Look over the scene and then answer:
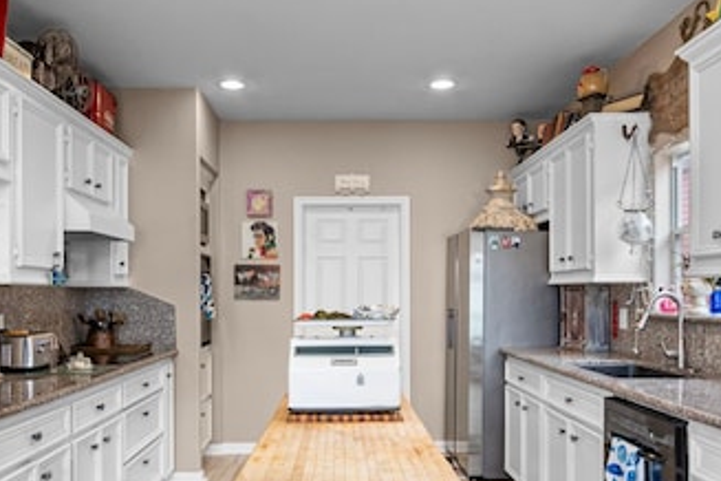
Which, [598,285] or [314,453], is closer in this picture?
[314,453]

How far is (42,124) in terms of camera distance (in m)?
3.49

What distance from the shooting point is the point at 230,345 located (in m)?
5.39

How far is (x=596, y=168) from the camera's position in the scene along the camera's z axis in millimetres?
3923

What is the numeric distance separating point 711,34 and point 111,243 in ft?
11.5

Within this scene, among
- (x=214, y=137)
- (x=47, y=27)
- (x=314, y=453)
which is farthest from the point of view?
(x=214, y=137)

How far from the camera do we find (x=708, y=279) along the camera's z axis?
10.5 ft

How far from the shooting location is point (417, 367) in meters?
5.47

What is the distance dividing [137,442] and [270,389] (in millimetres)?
1652

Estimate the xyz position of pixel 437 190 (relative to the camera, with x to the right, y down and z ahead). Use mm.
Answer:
(615, -380, 5608)

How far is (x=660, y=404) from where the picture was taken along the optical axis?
92.2 inches

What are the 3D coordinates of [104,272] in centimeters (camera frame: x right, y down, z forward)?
(-165, 21, 443)

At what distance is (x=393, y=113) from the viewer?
5408 mm

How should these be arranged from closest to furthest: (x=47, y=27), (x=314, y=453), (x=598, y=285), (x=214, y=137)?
1. (x=314, y=453)
2. (x=47, y=27)
3. (x=598, y=285)
4. (x=214, y=137)

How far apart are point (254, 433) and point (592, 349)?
2642mm

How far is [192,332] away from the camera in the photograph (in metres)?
4.66

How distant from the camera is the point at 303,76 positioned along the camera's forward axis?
4.50 meters

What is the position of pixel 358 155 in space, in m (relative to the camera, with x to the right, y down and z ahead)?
(-0.02, -0.66, 5.61)

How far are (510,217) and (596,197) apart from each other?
0.87 meters

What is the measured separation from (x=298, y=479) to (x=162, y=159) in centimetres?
355

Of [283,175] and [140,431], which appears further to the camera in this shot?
[283,175]

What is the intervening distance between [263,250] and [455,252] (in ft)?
4.95
